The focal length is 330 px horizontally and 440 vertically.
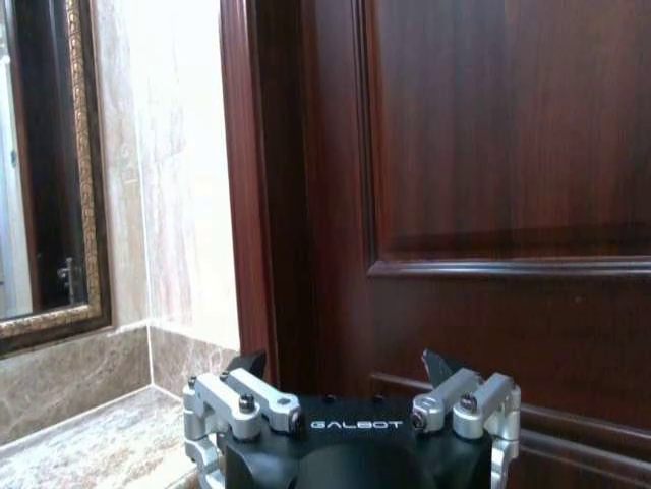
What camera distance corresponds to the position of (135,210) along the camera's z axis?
2.725 feet

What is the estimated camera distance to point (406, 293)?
1.710 ft

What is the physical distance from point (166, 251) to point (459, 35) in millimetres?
688

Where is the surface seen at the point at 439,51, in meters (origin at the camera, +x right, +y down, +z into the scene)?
(0.157, -0.209, 0.465)

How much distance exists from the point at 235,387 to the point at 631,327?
1.404ft

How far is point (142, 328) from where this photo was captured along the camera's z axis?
2.673 ft

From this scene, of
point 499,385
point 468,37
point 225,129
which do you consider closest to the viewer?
point 499,385

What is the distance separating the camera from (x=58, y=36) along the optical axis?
2.317 feet

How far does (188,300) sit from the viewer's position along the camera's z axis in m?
0.73

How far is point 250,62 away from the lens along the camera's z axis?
54.1 centimetres

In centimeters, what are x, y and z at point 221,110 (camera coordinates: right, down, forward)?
(-20.3, -19.5, 62.3)

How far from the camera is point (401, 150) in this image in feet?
1.68

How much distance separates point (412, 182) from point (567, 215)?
0.651ft

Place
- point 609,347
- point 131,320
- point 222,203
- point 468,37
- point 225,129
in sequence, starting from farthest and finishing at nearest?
point 131,320 → point 222,203 → point 225,129 → point 468,37 → point 609,347

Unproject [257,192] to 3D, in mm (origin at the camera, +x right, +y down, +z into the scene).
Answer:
(-118, -71, 550)

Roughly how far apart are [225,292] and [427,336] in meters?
0.38

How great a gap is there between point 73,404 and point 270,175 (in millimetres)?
580

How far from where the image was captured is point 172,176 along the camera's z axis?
74.4 centimetres

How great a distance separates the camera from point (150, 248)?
2.708 feet

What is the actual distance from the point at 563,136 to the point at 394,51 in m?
0.25

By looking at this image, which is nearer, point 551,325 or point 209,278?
point 551,325

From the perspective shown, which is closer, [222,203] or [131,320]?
[222,203]
